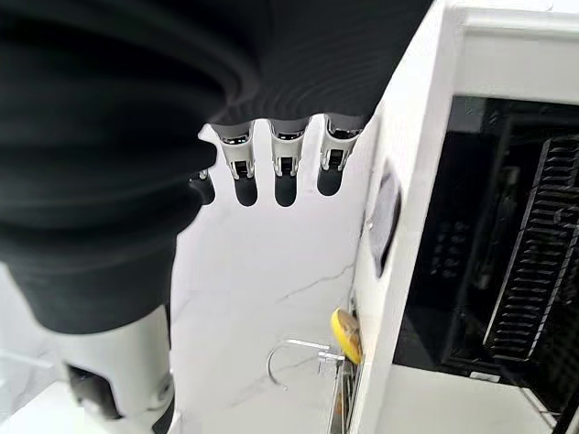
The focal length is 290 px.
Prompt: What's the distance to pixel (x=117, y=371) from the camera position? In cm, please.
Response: Approx. 6.2 cm.

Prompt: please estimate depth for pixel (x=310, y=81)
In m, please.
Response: Approx. 0.099 m.

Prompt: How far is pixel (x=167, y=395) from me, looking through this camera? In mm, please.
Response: Approx. 102 mm.

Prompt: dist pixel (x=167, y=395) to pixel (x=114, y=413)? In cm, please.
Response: Approx. 4.0 cm.

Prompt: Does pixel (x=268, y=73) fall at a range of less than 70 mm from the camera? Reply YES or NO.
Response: NO.

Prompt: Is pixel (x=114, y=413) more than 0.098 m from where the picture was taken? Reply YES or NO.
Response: NO.

